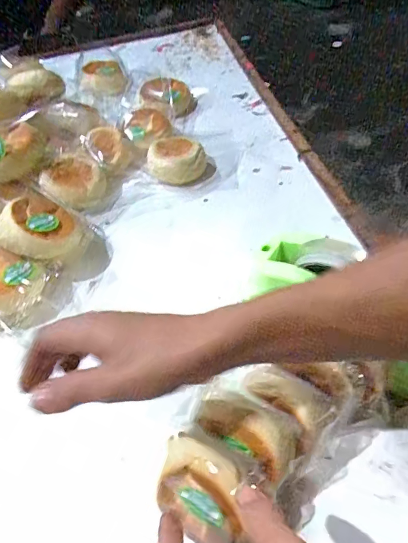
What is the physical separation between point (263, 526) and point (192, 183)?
53.0 centimetres

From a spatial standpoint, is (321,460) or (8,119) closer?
(321,460)

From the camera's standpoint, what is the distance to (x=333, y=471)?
381mm

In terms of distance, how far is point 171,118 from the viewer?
2.601 ft

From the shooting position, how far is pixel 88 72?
2.902 ft

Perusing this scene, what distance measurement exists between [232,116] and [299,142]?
16.3 centimetres

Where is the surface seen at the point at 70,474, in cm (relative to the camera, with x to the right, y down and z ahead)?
(-12.5, 18.9, 40.0)

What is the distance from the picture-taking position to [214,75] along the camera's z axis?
88.0 cm

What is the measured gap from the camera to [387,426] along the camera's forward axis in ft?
1.335

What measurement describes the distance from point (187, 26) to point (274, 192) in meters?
0.707

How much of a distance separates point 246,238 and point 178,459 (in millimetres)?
348

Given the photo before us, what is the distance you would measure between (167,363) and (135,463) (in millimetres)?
184

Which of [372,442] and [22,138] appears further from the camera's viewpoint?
[22,138]

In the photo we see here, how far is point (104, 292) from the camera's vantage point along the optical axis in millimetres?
543

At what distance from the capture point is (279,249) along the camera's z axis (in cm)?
42.6

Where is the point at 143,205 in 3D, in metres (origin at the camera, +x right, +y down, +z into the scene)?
(-0.090, -0.098, 0.640)

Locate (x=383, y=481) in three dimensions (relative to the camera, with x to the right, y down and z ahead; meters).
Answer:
(0.157, 0.184, 0.377)

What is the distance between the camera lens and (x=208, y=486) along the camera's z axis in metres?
0.310

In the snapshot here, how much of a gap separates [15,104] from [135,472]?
58.9 cm

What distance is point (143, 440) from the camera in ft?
1.312

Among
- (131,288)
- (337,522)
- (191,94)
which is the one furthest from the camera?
(191,94)

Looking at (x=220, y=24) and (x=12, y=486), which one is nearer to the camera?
(x=12, y=486)

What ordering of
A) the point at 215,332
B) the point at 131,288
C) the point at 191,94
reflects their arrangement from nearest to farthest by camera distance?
the point at 215,332
the point at 131,288
the point at 191,94
